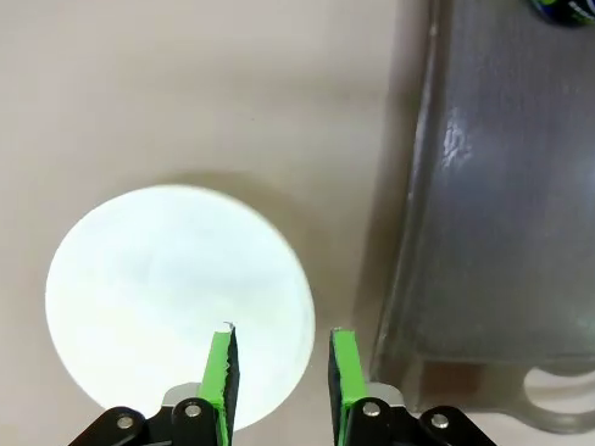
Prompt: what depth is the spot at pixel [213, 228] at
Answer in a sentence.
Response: The camera is separated from the spot at pixel [213, 228] by 15.4 cm.

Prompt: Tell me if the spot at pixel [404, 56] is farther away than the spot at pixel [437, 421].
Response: Yes.

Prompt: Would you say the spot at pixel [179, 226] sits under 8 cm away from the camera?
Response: No.

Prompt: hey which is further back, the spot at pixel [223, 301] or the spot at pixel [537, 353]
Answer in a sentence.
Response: From the camera's viewpoint, the farther of the spot at pixel [223, 301] and the spot at pixel [537, 353] is the spot at pixel [537, 353].

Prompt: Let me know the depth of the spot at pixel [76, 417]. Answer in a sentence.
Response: Along the camera's viewing axis, the spot at pixel [76, 417] is 23.5 cm out.

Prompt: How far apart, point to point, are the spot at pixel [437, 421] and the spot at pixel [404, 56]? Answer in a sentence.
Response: As the crow flies, the spot at pixel [437, 421] to the spot at pixel [404, 56] is 15.3 cm.

